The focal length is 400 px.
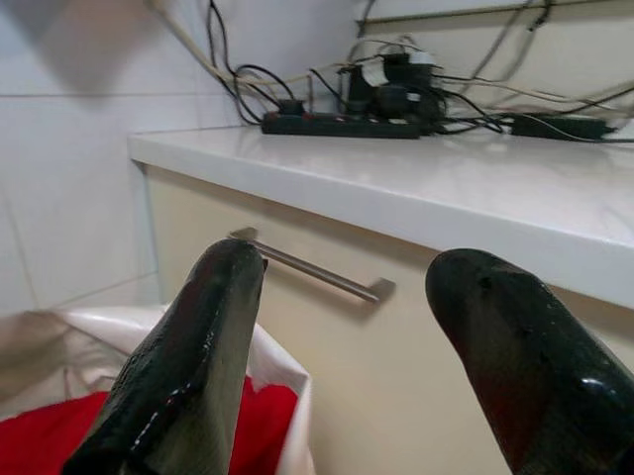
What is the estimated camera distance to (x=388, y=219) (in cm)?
28.8

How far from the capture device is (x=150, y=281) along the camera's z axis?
0.633m

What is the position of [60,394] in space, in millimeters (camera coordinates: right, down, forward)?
(-245, 153, 383)

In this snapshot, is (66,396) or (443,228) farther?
(66,396)

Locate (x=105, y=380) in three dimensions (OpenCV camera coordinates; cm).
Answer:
(-21.9, 15.2, 41.4)

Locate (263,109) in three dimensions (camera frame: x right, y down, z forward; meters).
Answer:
(-0.095, -0.216, 0.696)

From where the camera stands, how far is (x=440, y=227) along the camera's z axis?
0.263 metres

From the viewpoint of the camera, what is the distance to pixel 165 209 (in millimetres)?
569

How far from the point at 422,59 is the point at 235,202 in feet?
1.458

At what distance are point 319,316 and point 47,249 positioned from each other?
38.7 cm

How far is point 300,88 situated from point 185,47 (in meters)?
0.212

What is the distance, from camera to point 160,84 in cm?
58.2

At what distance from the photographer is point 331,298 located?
36.5 centimetres

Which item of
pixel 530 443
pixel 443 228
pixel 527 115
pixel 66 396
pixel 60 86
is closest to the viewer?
pixel 530 443

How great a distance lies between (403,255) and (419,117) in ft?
1.283

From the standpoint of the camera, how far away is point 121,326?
0.410 meters

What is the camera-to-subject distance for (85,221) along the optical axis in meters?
0.549

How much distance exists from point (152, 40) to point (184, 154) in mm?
209

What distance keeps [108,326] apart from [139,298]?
22.9 centimetres

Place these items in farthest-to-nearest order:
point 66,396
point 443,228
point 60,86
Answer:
point 60,86, point 66,396, point 443,228

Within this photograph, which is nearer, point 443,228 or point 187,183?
point 443,228

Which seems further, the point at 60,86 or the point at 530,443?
the point at 60,86

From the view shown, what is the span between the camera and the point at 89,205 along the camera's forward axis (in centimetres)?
54.8
